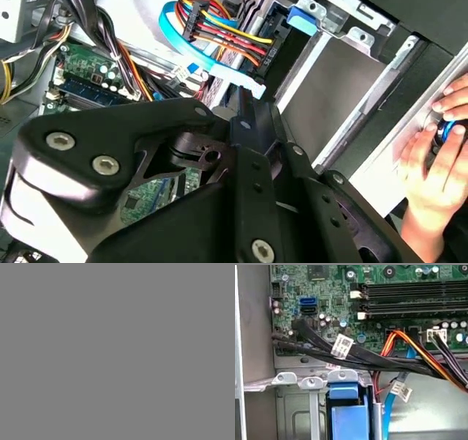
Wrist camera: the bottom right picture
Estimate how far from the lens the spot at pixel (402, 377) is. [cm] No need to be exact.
~29 centimetres
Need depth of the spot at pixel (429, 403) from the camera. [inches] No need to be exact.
~13 inches
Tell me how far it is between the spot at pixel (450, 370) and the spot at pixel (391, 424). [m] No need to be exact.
~0.10 metres
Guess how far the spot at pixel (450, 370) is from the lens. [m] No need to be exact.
~0.27 metres
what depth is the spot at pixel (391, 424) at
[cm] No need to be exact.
~34 centimetres
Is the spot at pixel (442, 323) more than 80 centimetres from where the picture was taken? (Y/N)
N
